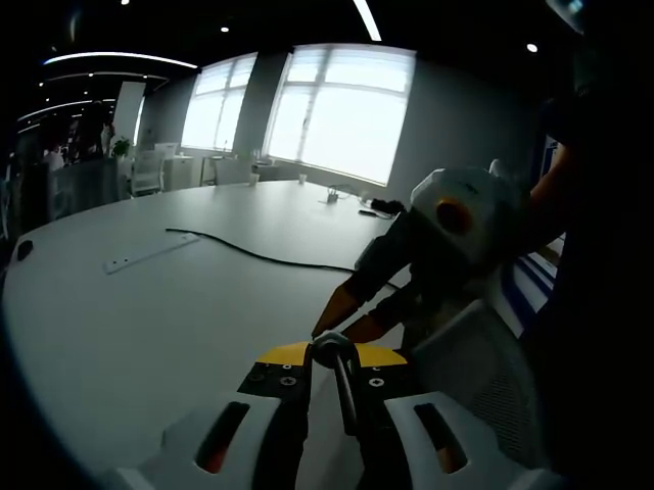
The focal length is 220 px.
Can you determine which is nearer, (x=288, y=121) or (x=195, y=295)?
(x=195, y=295)

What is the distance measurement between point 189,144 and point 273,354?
198.30 inches

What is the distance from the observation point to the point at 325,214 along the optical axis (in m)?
1.11

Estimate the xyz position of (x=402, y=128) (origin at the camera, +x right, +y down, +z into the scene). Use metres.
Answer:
(0.798, -1.342, 2.064)

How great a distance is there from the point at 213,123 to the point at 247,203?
353.8 cm

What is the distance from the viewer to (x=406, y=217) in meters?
0.19

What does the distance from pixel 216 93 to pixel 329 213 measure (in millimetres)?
4009

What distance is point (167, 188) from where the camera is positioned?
8.451ft

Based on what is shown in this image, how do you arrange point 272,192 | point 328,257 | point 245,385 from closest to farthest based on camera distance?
point 245,385 → point 328,257 → point 272,192

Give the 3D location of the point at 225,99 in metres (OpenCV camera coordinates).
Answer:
(-1.926, -2.713, 2.917)

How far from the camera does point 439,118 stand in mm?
1847

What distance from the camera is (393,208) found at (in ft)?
5.52

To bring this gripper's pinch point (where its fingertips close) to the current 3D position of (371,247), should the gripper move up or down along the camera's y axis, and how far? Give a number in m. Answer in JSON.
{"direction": "up", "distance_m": 0.059}

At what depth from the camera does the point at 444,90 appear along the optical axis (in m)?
1.71

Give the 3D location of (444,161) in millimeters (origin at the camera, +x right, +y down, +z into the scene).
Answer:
(1222, -930, 1976)

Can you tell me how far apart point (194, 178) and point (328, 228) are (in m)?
3.33

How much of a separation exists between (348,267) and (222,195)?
2.690 ft

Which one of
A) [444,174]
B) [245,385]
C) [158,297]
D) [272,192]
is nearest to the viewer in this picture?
[245,385]

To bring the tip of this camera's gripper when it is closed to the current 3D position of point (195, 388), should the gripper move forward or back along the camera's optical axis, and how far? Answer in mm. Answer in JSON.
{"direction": "forward", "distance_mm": 76}

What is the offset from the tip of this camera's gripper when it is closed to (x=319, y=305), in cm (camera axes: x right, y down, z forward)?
(-2.7, 5.9, 31.2)

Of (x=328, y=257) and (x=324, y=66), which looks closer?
(x=328, y=257)

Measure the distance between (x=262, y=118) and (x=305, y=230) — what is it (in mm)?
2842

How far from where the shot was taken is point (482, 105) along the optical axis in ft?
5.14

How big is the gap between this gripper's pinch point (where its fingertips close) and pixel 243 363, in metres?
0.22

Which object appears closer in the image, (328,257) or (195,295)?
(195,295)

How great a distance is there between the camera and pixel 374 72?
201.1cm

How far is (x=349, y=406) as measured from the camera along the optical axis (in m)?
0.06
